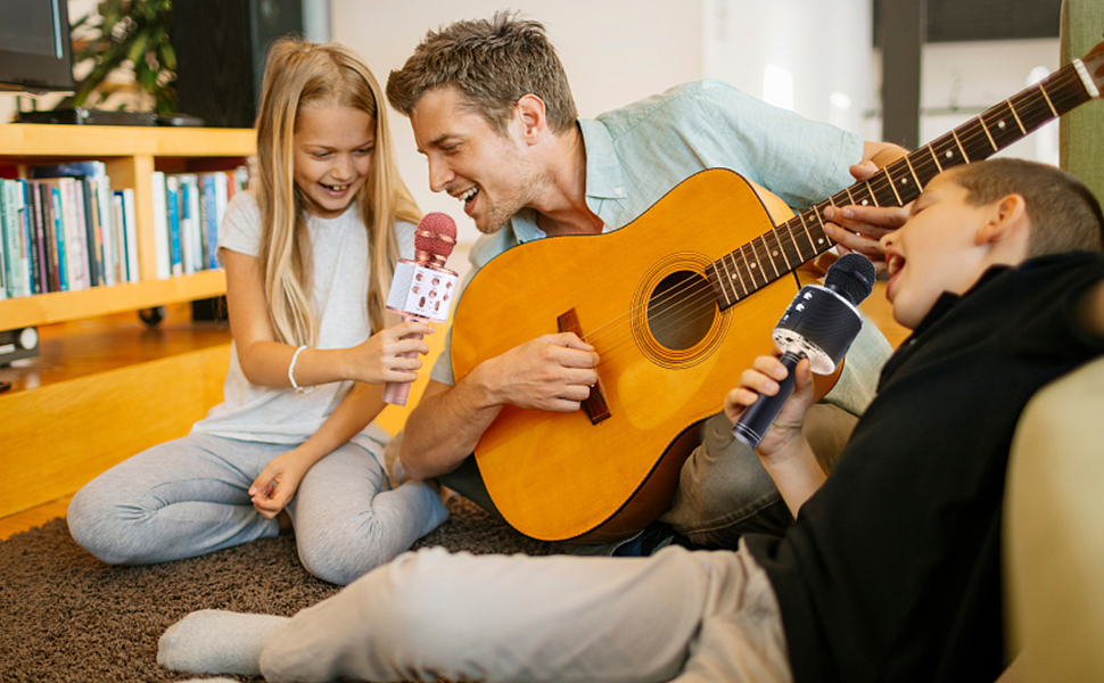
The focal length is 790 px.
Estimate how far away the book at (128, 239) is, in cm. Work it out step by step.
Edges: (123, 190), (129, 282)
Physical span ≈ 27.2 cm
Span in the image = √((129 - 123)² + (282 - 190)²) = 92 px
Distance = focal length · physical span / span in the image = 790 · 27.2 / 92 = 233.6 cm
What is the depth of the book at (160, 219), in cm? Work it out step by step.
Edges: (157, 172), (163, 279)
Physical span ≈ 33.1 cm
Span in the image = √((163 - 157)² + (279 - 172)²) = 107 px
Distance = focal length · physical span / span in the image = 790 · 33.1 / 107 = 244.4 cm
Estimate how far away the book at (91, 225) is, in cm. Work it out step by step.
Edges: (88, 180), (97, 286)
Physical span ≈ 29.5 cm
Span in the image = √((97 - 88)² + (286 - 180)²) = 106 px
Distance = focal length · physical span / span in the image = 790 · 29.5 / 106 = 219.9 cm
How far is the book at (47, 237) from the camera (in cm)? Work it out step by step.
Edges: (45, 183), (52, 292)
Physical span ≈ 28.7 cm
Span in the image = √((52 - 45)² + (292 - 183)²) = 109 px
Distance = focal length · physical span / span in the image = 790 · 28.7 / 109 = 208.0 cm
